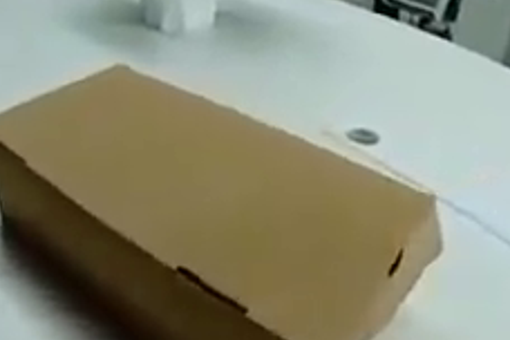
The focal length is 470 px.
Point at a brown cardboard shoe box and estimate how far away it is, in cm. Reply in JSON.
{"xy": [249, 249], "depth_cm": 23.7}
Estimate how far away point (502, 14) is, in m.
2.592
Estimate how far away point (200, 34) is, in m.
0.804
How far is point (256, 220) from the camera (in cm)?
25.6
